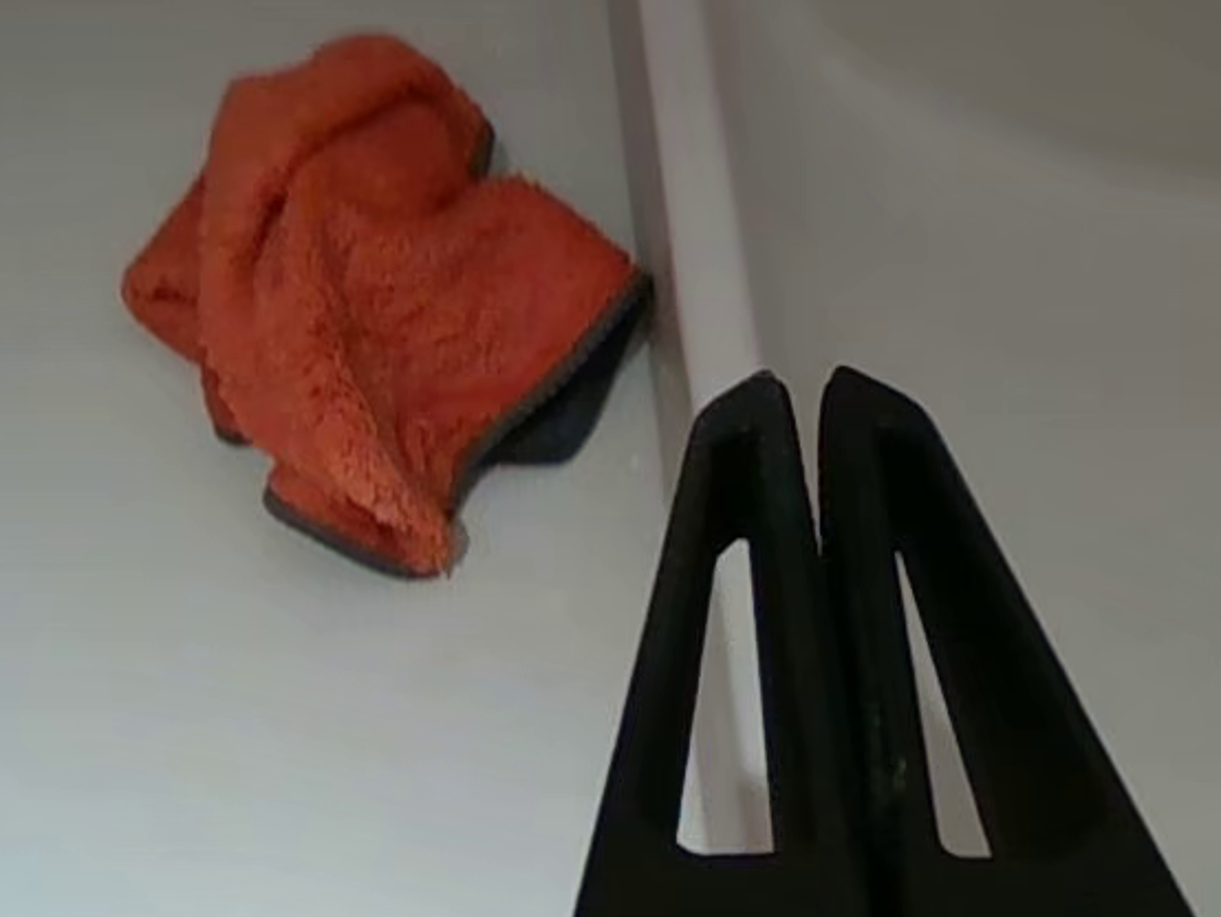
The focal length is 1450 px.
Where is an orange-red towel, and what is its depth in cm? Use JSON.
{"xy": [397, 303], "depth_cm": 32.8}
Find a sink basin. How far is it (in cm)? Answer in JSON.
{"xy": [1200, 104], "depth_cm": 45.1}
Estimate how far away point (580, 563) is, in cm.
34.5
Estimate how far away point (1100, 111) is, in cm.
45.2
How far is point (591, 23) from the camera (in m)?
0.44
